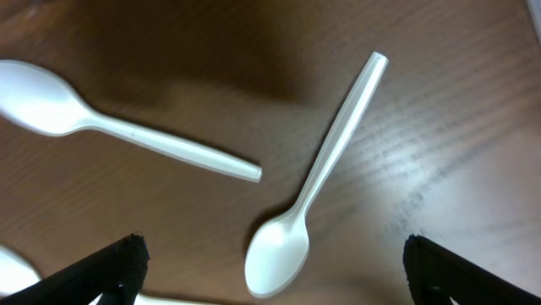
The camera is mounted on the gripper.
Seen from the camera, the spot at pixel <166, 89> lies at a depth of 15.2 cm.
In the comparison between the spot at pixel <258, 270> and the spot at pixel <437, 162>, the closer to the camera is the spot at pixel <437, 162>.
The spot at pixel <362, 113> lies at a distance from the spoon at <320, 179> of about 4.6 cm.
